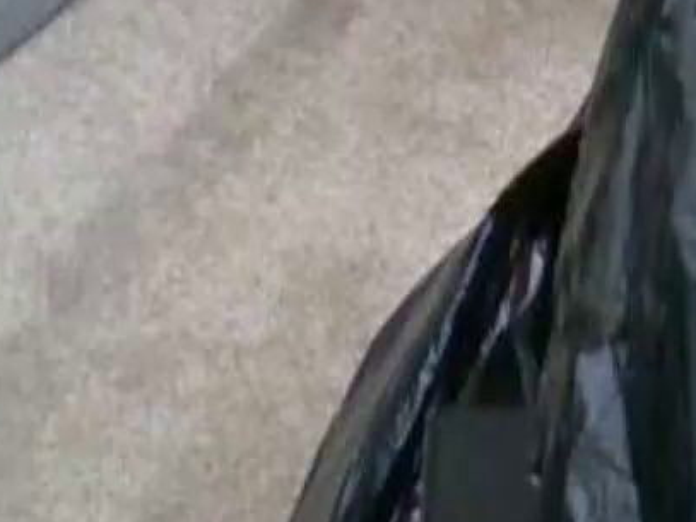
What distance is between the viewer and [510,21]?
726 millimetres

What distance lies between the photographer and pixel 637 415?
3.15 inches

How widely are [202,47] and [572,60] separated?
0.978ft

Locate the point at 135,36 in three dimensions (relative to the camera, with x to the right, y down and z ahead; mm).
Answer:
(-150, -120, 649)

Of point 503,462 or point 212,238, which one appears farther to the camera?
point 212,238

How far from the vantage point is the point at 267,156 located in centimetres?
58.8

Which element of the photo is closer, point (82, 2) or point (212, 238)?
point (212, 238)

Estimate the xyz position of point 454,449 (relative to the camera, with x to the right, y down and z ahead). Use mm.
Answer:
(15, 20, 114)

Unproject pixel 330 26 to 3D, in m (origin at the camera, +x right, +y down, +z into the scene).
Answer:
(-0.010, -0.137, 0.687)

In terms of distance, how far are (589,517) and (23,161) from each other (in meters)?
0.53

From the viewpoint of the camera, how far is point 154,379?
47.1 centimetres

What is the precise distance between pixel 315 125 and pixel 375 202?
7.2cm

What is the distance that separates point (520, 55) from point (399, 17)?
0.10 meters

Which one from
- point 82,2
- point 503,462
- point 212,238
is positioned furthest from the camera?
point 82,2

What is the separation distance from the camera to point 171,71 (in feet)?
2.07

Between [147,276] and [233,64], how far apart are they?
0.581 feet

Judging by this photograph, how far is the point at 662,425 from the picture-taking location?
0.253 ft

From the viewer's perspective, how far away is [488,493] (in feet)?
0.36

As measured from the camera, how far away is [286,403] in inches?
18.47

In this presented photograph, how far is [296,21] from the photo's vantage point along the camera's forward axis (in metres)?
0.69

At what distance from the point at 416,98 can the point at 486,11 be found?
12.7 centimetres

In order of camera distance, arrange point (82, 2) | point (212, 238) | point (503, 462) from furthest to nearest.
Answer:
point (82, 2), point (212, 238), point (503, 462)
